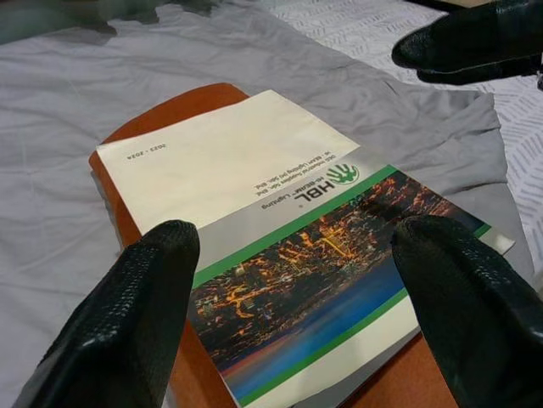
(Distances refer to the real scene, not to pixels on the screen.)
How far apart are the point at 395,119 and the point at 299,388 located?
1.652 feet

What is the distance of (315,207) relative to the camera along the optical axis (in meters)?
0.263

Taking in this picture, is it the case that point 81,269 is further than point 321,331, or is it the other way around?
point 81,269

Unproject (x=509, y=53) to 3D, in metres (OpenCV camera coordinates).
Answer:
(0.114, -0.073, 0.163)

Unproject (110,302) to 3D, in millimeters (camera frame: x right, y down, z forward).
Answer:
(-30, 18, 62)

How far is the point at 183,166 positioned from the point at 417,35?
0.675 feet

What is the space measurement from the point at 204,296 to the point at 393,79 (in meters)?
0.611

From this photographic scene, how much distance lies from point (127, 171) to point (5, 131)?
1.282 feet

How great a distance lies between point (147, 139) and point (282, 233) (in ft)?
0.568

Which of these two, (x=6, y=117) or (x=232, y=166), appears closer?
(x=232, y=166)

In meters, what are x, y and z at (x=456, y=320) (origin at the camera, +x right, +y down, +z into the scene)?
(0.038, 0.024, 0.071)

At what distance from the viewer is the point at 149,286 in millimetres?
67

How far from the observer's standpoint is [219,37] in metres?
0.784

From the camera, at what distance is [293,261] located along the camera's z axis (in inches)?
8.89

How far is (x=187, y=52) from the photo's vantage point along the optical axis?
727 mm

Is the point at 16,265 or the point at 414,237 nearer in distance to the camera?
the point at 414,237

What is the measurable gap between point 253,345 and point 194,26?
835 mm

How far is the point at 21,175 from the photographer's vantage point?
0.468 m

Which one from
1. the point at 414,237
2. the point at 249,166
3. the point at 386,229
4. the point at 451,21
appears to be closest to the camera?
the point at 414,237

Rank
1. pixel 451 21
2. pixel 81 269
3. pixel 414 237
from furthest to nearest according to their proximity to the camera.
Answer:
1. pixel 81 269
2. pixel 451 21
3. pixel 414 237

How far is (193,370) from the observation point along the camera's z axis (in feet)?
0.714

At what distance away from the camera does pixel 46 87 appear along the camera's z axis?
2.052 ft

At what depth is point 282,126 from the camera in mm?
346
